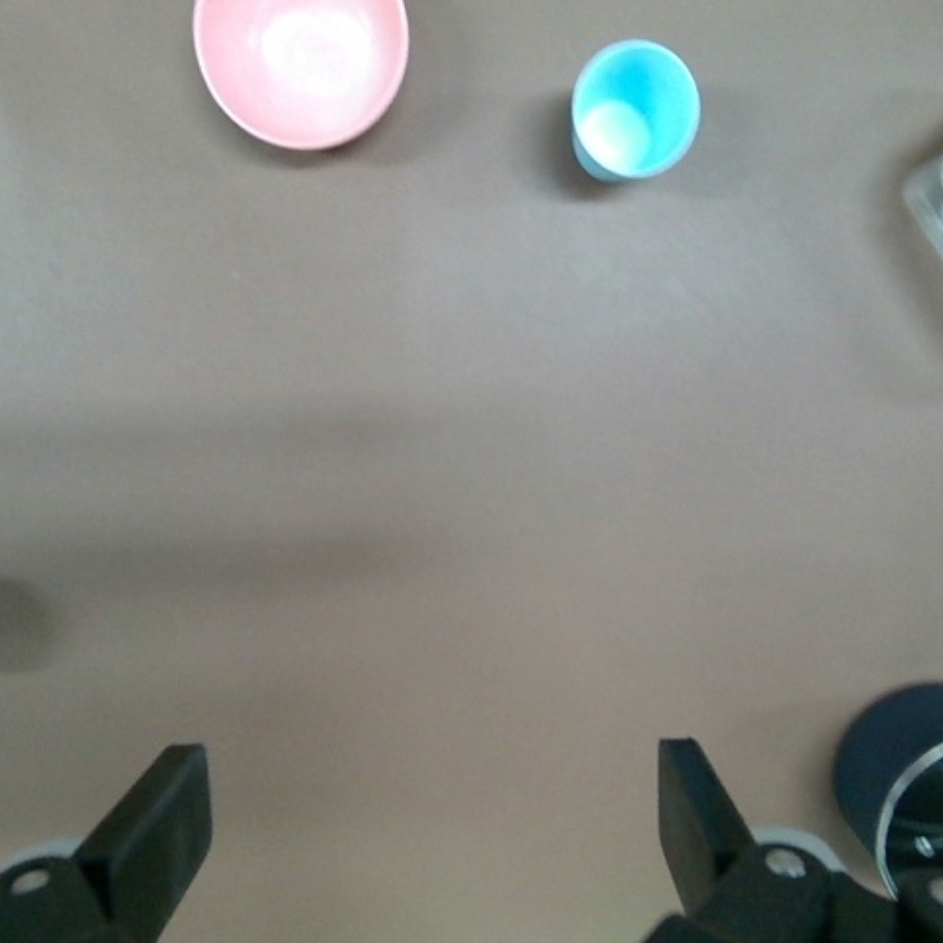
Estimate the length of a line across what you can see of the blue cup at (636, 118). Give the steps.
Physical size ≈ 8.5 cm
Endpoints: (636, 40), (636, 178)
Apparent size = 178 − 40 = 138 px
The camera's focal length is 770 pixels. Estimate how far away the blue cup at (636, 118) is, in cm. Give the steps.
Distance from the camera = focal length × physical size ÷ apparent size = 770 × 8.5 ÷ 138 = 47.4 cm
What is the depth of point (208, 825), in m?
0.150
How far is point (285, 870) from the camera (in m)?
0.644
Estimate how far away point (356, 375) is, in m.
0.568
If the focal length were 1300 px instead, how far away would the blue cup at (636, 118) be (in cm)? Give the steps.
Distance from the camera = focal length × physical size ÷ apparent size = 1300 × 8.5 ÷ 138 = 80.1 cm
